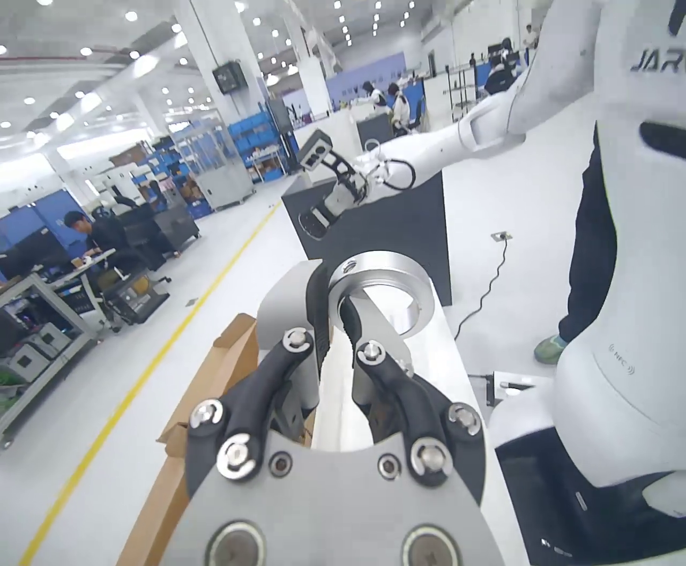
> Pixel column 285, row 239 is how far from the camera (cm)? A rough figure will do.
339 centimetres
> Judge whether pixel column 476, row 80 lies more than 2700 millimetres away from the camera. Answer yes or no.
yes
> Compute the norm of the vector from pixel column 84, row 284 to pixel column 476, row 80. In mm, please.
7750 millimetres
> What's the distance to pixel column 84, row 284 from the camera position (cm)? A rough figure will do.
251 centimetres
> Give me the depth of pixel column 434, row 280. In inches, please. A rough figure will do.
56 inches
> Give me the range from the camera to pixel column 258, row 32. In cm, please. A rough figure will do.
594 centimetres
